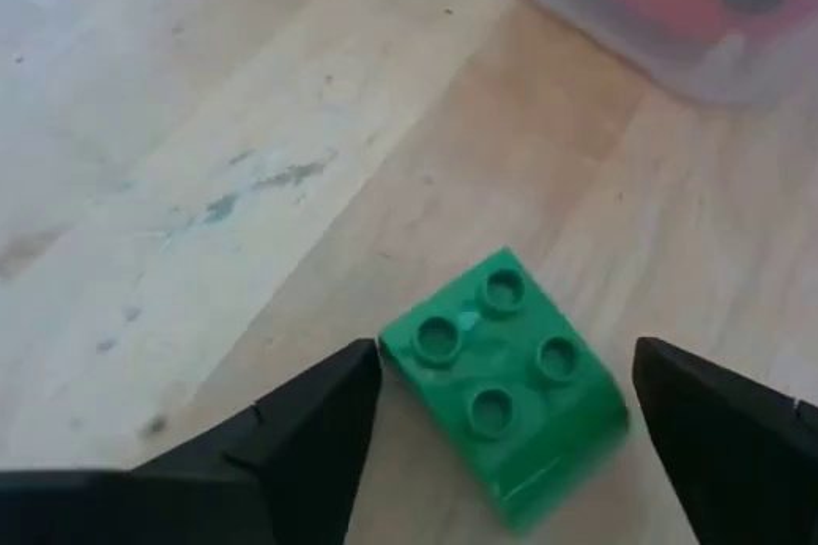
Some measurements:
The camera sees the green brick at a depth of 9.1 cm.
